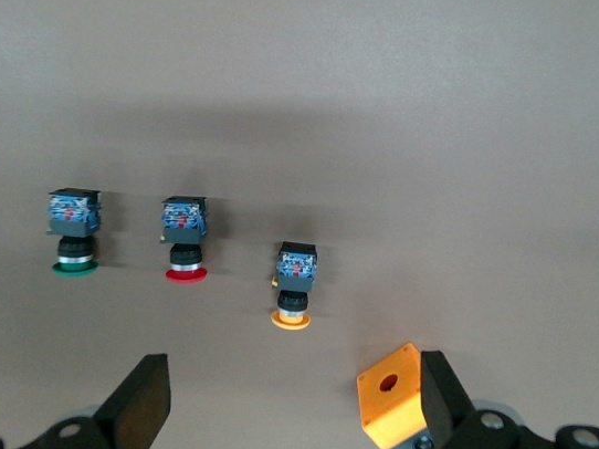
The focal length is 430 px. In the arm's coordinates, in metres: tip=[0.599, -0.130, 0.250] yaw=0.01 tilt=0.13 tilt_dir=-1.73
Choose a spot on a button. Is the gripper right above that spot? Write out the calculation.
Button: at (294, 288)
Spot straight below the gripper: (314, 202)
Offset right in the picture ≈ -0.020 m
Offset up in the picture ≈ -0.076 m
Picture right, in the arm's axes = (cos(yaw), sin(yaw)) = (cos(0.01), sin(0.01)) = (1.000, 0.010)
Picture up, in the arm's axes = (-sin(yaw), cos(yaw)) = (-0.010, 1.000)
Move = offset right * picture right + offset up * picture up = -0.020 * (1.000, 0.010) + (-0.076) * (-0.010, 1.000) = (-0.019, -0.076) m
Goal = tip + move = (0.599, -0.130) + (-0.019, -0.076) = (0.580, -0.206) m
Distance to move = sqrt((-0.019)^2 + (-0.076)^2) = 0.078 m
Lined up (within 0.02 m)? 0.078 >= 0.02, so no
